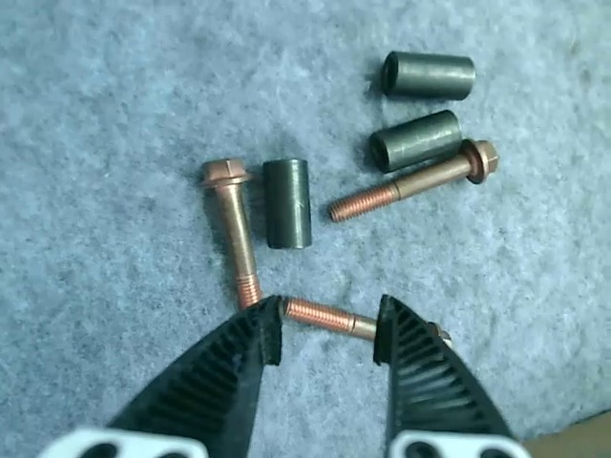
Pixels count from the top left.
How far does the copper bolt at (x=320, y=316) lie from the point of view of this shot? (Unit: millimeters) 180 millimeters
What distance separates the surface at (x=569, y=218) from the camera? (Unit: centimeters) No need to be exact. 21 centimeters
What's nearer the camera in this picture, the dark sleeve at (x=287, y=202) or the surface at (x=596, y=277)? The dark sleeve at (x=287, y=202)
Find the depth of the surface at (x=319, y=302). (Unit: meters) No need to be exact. 0.19 meters
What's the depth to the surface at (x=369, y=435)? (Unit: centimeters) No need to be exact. 20 centimeters
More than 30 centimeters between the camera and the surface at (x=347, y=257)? No
